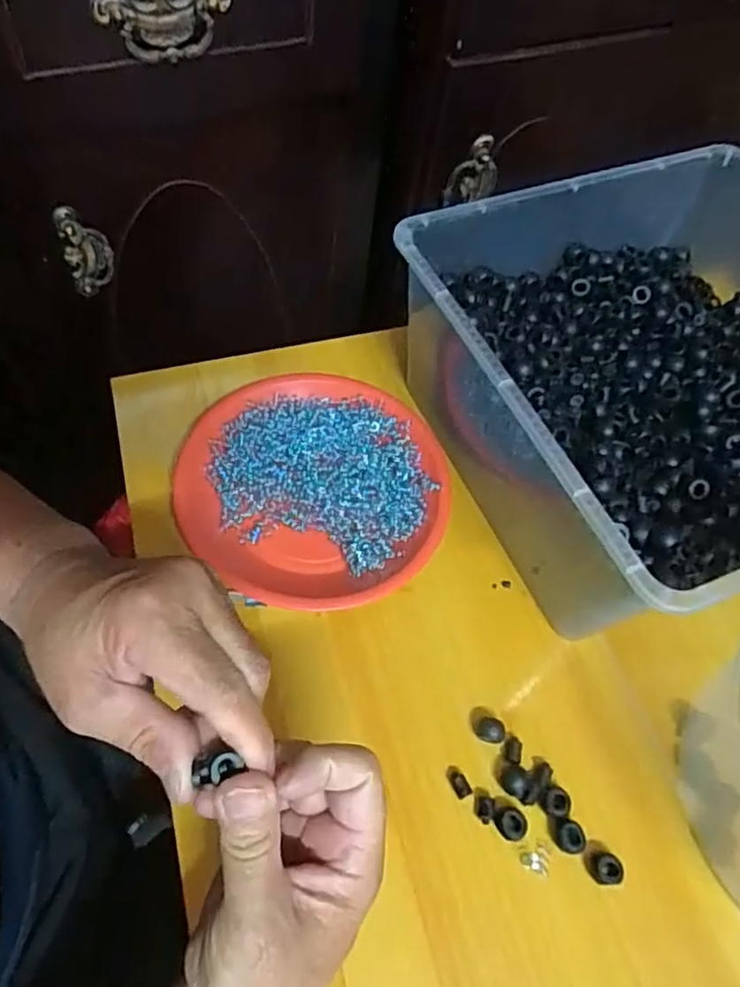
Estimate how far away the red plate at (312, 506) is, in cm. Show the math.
Opposite edges: (171, 492), (450, 492)
True span ≈ 20.5 cm
Apparent span = 450 − 171 = 279 px
Focal length ≈ 630 px
Depth = focal length × true span / apparent span = 630 × 20.5 / 279 = 46.3 cm
